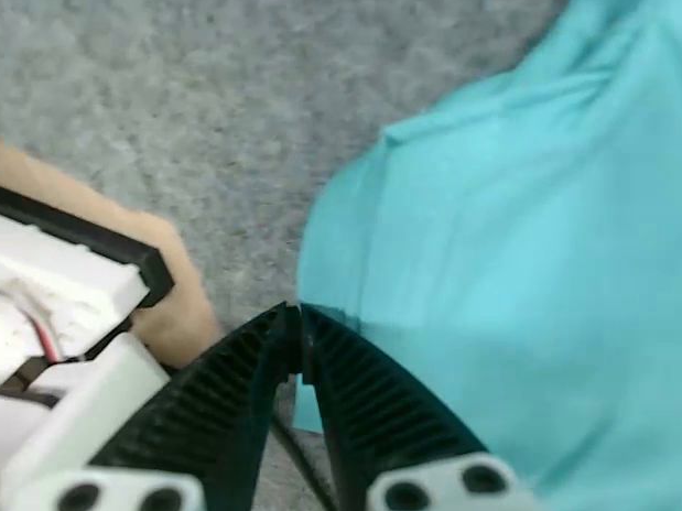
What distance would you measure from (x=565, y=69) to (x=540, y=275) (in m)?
0.044

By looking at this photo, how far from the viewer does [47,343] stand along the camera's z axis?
144 millimetres

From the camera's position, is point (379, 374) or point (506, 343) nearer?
point (379, 374)

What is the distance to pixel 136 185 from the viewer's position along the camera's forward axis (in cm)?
13.0

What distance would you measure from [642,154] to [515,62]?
1.16 inches

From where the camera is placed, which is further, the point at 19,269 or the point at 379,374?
the point at 19,269

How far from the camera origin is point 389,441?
0.088 m

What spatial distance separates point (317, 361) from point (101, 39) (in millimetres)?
86

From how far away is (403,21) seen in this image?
93mm

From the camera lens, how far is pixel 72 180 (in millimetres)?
134

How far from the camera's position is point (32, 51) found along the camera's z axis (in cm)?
11.5

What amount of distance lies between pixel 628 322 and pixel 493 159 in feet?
0.169

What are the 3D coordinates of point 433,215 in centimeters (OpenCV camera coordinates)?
(2.0, -0.9, 11.0)

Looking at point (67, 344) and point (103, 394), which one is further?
point (67, 344)

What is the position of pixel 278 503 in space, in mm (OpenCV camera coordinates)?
(-25, 99, 200)

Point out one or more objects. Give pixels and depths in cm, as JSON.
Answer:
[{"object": "tan board", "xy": [175, 308], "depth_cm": 15.3}, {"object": "teal cloth", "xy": [516, 271], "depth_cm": 11.4}]

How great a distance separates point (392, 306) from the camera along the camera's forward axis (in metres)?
0.125

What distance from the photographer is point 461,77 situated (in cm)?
9.6
